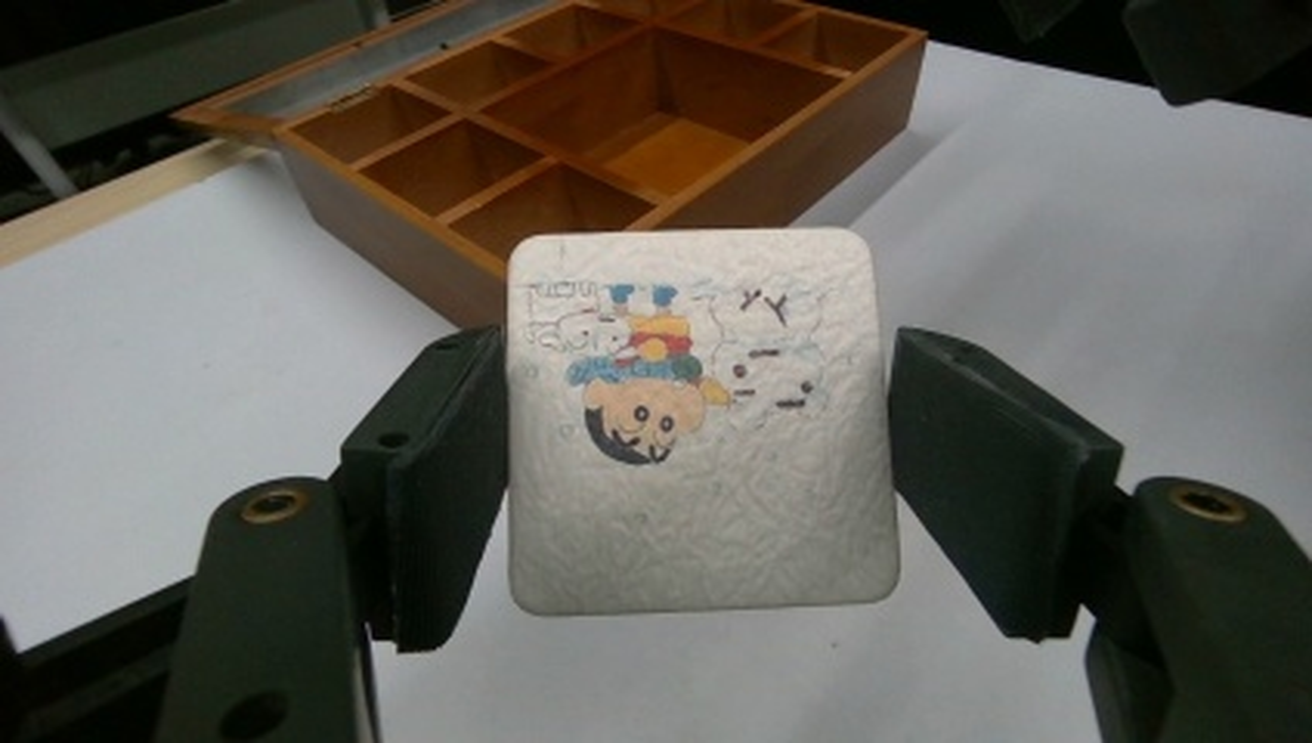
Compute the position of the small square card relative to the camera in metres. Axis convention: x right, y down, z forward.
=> 0.006, 0.014, 0.092
